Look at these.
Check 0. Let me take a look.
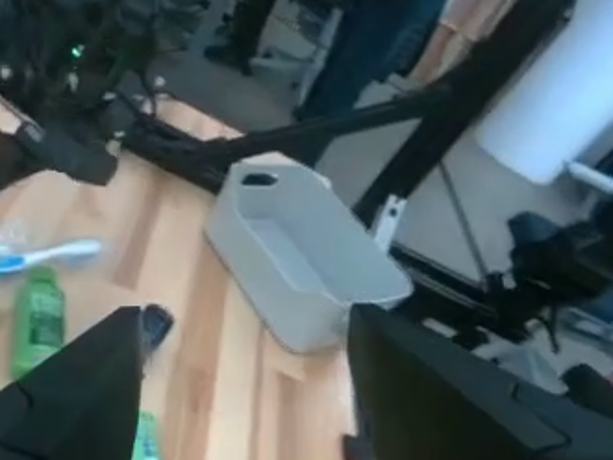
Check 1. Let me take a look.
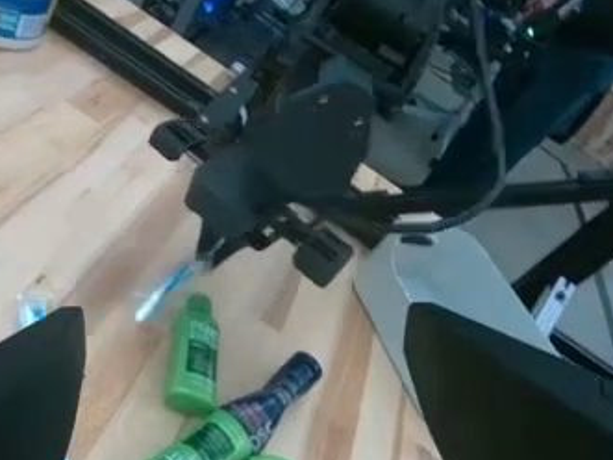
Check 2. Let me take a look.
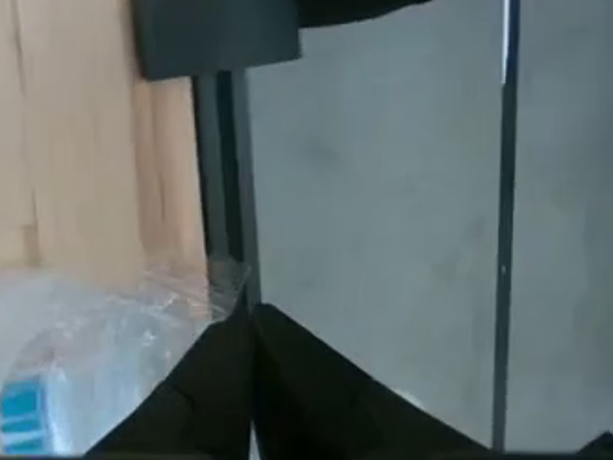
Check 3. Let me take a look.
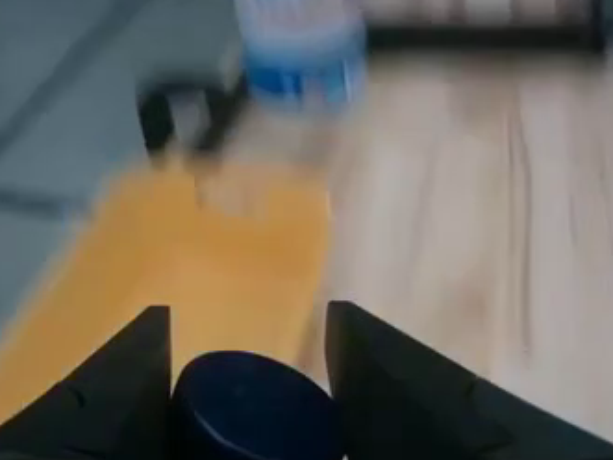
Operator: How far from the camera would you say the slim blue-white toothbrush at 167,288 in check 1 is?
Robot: 496 mm
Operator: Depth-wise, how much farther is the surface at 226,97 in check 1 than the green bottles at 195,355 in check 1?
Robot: 303 mm
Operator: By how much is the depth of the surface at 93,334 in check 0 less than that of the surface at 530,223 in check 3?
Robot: 355 mm
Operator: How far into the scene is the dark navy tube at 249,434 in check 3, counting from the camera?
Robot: 85 mm
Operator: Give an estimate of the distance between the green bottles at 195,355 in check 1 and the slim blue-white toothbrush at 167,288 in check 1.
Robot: 80 mm
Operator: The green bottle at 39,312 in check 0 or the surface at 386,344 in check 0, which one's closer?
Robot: the surface at 386,344 in check 0
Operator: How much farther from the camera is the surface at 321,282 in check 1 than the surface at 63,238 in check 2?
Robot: 295 mm
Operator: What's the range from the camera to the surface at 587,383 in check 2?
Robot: 2123 mm
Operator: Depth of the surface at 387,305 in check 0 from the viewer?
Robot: 627 mm
